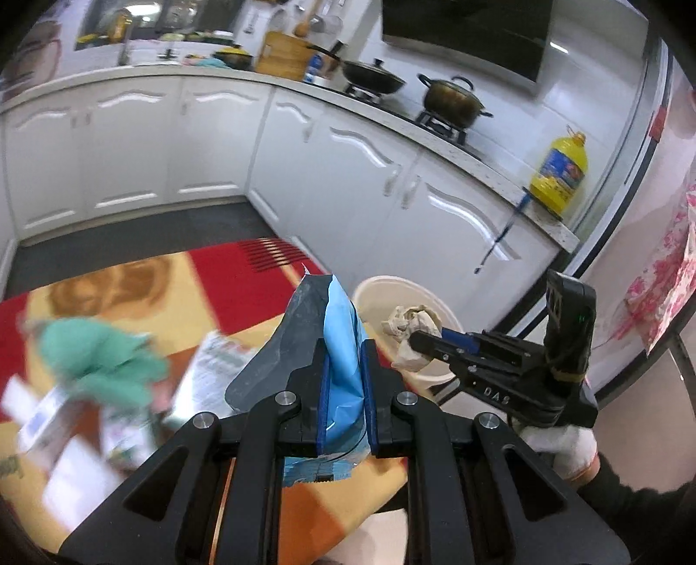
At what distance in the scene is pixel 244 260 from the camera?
0.370 meters

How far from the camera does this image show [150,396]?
0.155 metres

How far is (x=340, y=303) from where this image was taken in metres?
0.118

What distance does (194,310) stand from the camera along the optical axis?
279 millimetres

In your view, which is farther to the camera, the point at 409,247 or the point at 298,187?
the point at 298,187

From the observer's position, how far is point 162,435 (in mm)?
156

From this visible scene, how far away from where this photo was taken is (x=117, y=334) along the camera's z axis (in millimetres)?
147

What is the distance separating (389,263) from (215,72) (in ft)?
3.637

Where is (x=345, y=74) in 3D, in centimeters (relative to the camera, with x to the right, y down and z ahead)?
(0.9, -97.1, 95.7)

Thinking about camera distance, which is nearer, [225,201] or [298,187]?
[298,187]

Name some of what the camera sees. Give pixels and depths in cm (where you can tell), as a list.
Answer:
- blue snack bag (337, 343): 10.6 cm
- bin (405, 296): 62.8 cm
- blurred green cloth (100, 357)
- tabletop (209, 278): 32.1 cm

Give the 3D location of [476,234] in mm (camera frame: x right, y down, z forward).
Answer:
(334, -124, 607)

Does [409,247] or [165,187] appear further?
[165,187]

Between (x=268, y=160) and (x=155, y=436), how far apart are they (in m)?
1.302

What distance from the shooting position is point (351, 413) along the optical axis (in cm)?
9.6

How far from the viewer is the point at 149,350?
6.58 inches

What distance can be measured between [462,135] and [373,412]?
1.029 metres

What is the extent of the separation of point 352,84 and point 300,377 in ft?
4.366
